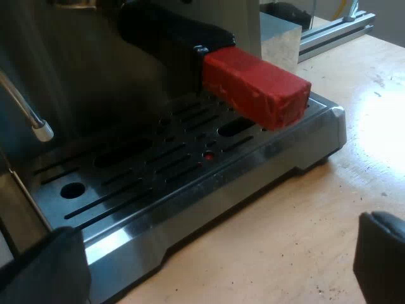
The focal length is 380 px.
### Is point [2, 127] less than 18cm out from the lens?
No.

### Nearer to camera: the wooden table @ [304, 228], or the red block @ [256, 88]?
The red block.

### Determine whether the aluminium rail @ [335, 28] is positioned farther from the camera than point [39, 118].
Yes.

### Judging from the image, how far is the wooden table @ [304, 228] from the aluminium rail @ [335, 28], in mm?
Roughly 408mm.

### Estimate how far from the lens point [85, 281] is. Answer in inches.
Roughly 4.7in.

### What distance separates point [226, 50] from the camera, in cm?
Roughly 17.3cm.

